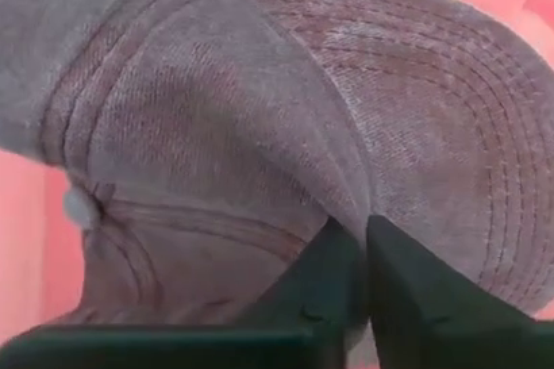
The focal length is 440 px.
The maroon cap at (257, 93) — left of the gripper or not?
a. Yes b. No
a.
